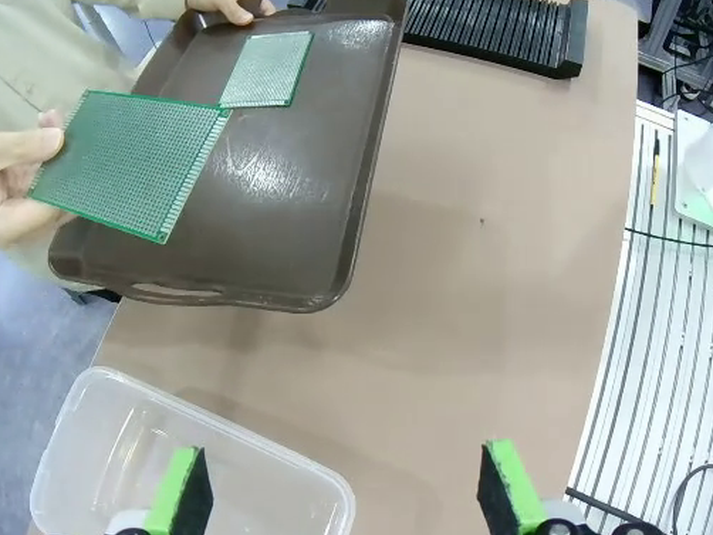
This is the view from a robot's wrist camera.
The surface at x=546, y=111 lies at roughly 69.4 cm from the camera.
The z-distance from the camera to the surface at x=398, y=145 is 68.6 cm.
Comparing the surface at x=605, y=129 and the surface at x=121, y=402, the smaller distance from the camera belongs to the surface at x=121, y=402.
